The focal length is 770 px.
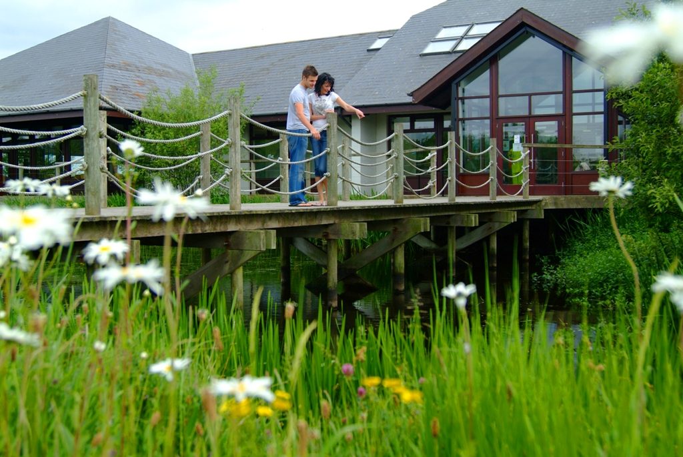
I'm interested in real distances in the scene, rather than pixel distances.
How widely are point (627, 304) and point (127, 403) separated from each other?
7.24m

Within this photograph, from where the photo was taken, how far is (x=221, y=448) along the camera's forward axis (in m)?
2.61

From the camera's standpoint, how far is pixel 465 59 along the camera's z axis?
60.8 feet

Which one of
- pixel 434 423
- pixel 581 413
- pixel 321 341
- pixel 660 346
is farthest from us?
pixel 321 341

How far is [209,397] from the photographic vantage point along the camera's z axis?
1416mm

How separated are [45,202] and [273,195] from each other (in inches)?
225

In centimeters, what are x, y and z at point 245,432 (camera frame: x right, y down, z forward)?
(-33, 71, 269)

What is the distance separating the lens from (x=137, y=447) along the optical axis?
2.66 meters

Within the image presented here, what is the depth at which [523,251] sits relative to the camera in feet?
54.0

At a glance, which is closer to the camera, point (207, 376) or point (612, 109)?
point (207, 376)

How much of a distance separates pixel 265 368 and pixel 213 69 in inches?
723

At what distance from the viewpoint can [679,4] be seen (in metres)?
1.47

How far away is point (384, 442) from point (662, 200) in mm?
7265

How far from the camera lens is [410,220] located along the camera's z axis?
11602mm

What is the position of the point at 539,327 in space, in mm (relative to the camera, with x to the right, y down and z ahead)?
(789, 395, 3064)

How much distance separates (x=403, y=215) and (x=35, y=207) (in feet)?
33.6

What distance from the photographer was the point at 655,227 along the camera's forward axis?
9.69 meters

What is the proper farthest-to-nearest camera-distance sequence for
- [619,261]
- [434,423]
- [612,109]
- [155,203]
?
[612,109]
[619,261]
[434,423]
[155,203]

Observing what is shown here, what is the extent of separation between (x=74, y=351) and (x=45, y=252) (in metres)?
0.51

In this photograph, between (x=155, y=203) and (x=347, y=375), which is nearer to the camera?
(x=155, y=203)

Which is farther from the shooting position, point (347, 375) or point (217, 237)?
point (217, 237)

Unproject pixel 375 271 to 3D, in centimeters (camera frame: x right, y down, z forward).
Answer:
(64, 81, 1455)

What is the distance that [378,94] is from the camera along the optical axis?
2150cm
